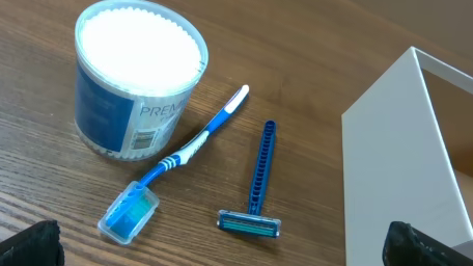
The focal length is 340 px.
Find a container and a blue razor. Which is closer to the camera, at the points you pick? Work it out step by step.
Container: at (128, 113), depth ≈ 19.9 cm
Blue razor: at (248, 222), depth ≈ 23.7 cm
Depths: 19.9 < 23.7
Closer to the camera: container
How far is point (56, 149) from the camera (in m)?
0.23
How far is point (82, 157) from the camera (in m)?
0.23
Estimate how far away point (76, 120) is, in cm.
23.6
